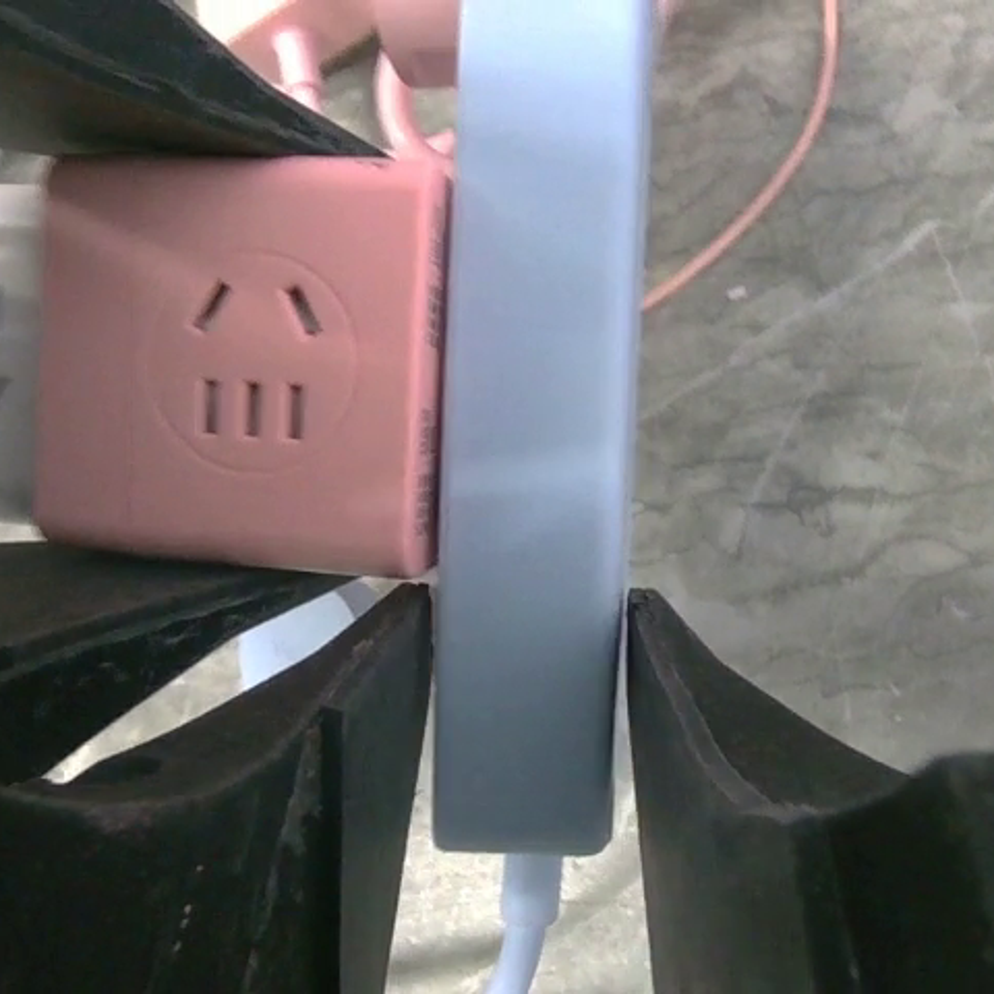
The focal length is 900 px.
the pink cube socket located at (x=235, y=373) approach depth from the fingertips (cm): 1.2
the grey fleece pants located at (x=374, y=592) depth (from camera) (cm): Not in view.
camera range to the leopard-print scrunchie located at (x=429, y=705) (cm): Not in the image.
